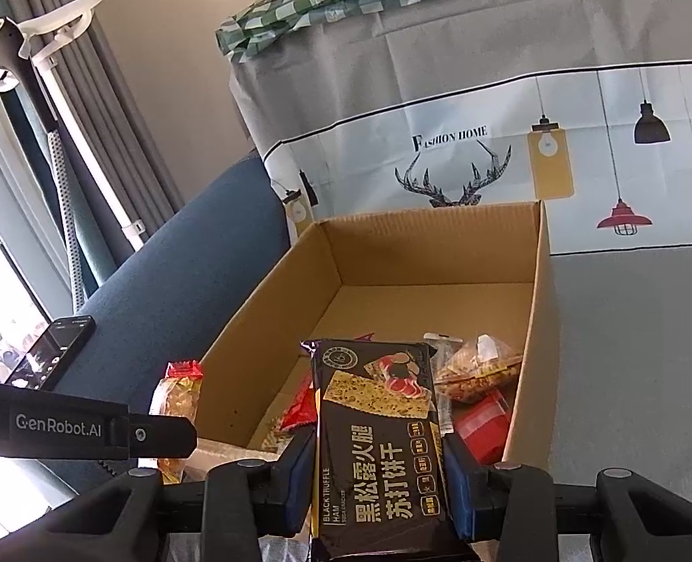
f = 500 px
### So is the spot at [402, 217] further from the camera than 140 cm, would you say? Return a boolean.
false

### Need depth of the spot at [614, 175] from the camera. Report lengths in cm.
approx. 64.5 cm

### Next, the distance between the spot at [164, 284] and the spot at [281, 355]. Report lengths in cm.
approx. 17.4 cm

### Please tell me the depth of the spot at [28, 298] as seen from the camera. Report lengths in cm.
approx. 111.3 cm

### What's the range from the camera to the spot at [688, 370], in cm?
approx. 38.0 cm

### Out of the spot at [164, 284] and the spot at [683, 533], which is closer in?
the spot at [683, 533]

